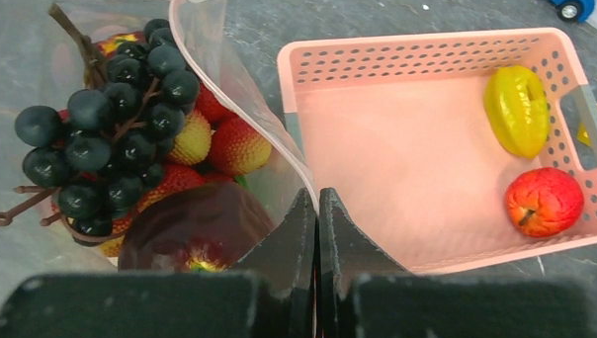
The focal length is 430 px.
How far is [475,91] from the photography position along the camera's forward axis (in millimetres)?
465

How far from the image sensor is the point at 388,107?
44.6cm

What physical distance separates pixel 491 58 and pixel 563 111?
107 millimetres

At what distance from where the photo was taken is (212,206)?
0.595 feet

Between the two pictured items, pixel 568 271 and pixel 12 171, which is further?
pixel 568 271

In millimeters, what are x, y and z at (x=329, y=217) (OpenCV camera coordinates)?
(8, 12, 110)

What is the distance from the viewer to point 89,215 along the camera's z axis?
0.19 metres

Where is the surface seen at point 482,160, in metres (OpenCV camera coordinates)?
(0.197, -0.009, 0.443)

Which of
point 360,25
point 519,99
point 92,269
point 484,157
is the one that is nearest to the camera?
point 92,269

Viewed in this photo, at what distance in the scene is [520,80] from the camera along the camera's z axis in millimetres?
418

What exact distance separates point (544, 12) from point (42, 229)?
1.982 feet

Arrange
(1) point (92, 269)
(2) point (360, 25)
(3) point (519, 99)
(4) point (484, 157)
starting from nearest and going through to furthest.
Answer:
(1) point (92, 269) → (3) point (519, 99) → (4) point (484, 157) → (2) point (360, 25)

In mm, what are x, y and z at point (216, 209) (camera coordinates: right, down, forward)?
(-33, 16, 181)

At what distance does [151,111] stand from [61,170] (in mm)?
46

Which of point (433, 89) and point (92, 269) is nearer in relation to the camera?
point (92, 269)

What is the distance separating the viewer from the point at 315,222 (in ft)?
0.36

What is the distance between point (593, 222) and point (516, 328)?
17.61 inches

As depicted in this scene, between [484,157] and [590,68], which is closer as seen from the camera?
[484,157]

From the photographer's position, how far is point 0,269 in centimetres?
36.9

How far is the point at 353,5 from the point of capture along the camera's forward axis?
19.01 inches

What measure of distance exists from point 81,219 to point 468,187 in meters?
0.36

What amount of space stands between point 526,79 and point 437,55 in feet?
0.32

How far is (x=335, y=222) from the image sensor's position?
4.22 inches
